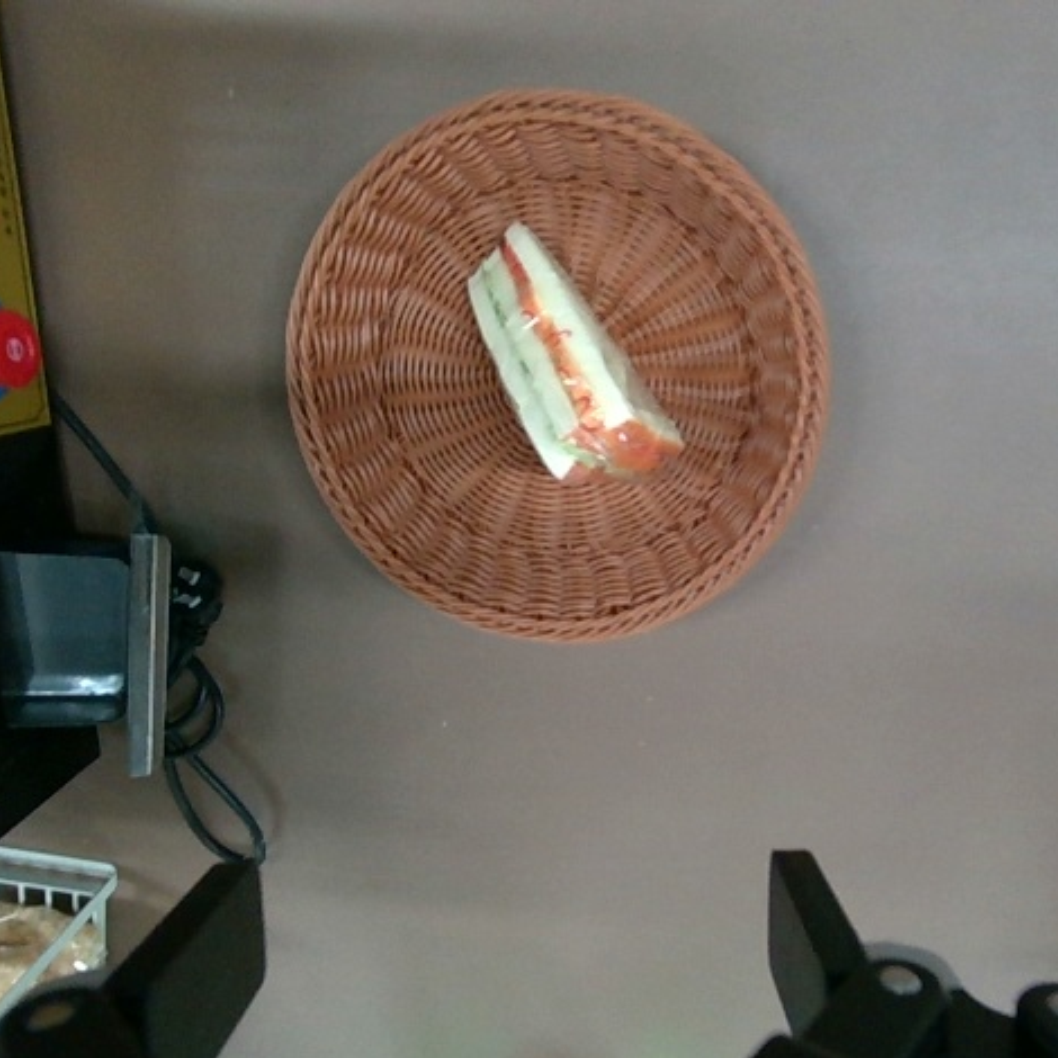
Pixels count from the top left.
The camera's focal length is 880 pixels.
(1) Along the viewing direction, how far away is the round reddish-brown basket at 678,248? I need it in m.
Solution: 0.487 m
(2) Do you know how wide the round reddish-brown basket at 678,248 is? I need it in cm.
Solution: 29.0 cm
